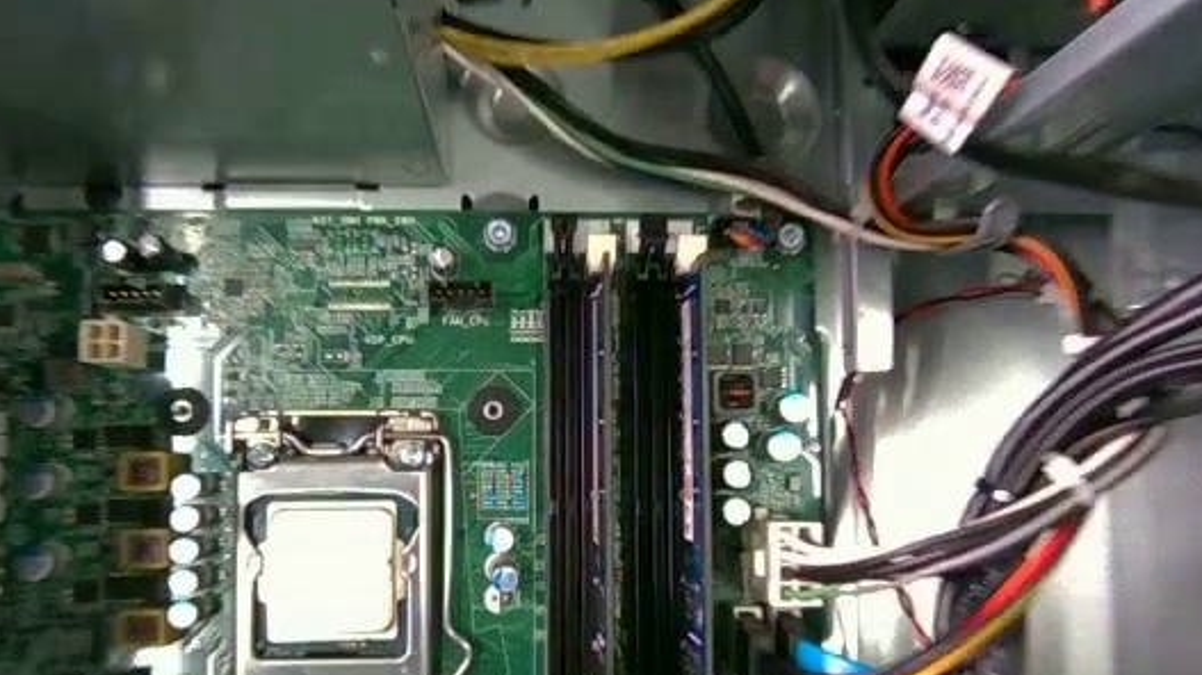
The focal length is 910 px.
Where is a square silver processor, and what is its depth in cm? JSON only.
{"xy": [329, 552], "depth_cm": 21.2}
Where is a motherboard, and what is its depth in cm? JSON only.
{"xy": [263, 530], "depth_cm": 21.3}
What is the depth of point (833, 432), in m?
0.233
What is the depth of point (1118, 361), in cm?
17.0
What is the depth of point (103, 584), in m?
0.215
